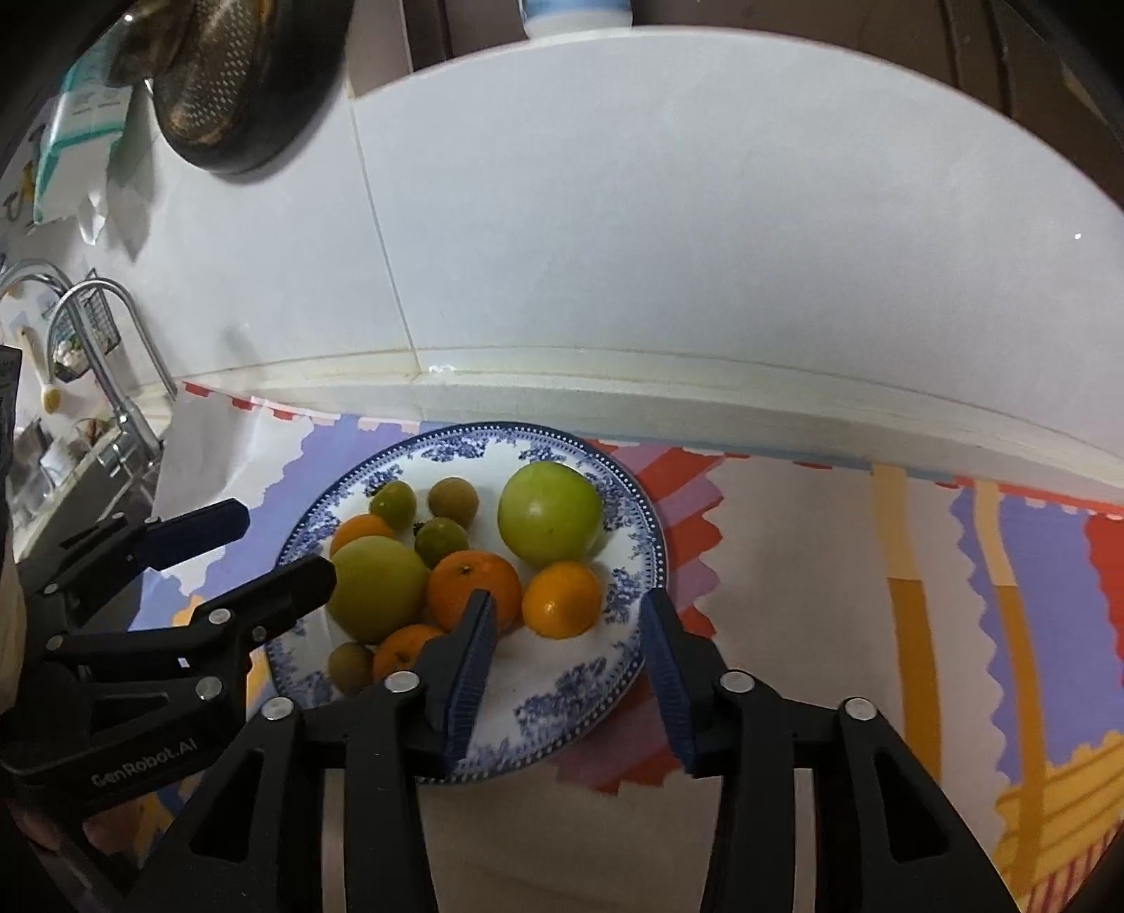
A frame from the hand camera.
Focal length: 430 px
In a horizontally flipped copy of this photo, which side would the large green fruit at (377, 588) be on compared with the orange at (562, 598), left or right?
Right.

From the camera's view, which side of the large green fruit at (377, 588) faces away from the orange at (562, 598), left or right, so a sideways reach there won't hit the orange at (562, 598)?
Left.

